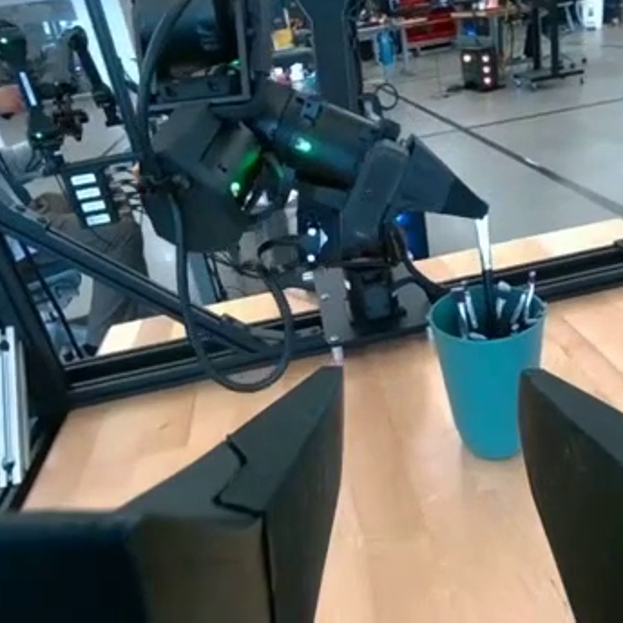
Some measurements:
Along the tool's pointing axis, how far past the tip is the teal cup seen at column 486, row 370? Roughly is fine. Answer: Roughly 28 centimeters.
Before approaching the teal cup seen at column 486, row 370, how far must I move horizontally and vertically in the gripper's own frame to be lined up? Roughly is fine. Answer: Right by 6 centimeters and down by 14 centimeters.
